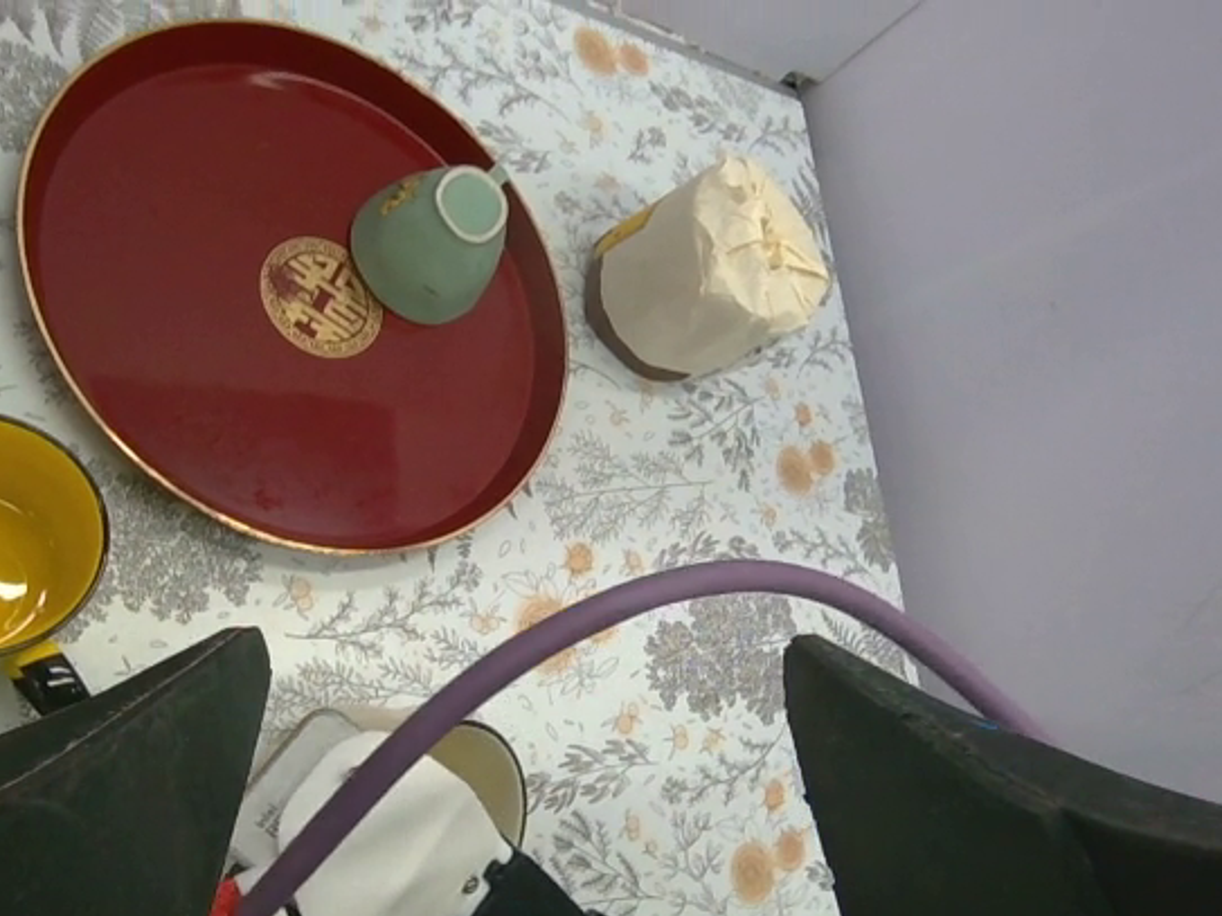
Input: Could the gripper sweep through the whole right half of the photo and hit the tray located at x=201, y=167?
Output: no
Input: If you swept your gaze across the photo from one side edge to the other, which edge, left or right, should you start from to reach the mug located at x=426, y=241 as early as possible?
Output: left
